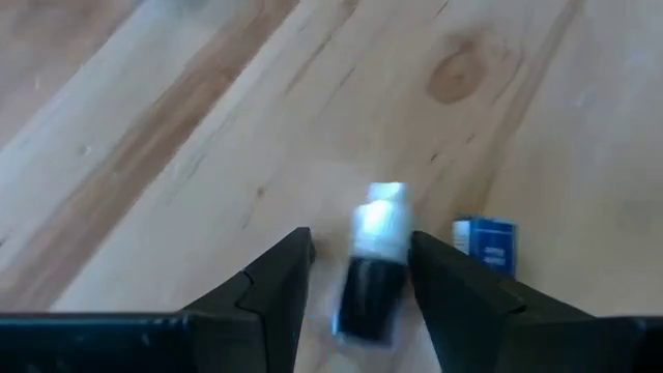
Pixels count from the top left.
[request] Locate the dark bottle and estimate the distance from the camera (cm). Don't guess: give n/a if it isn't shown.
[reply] <372, 280>, 10.0 cm
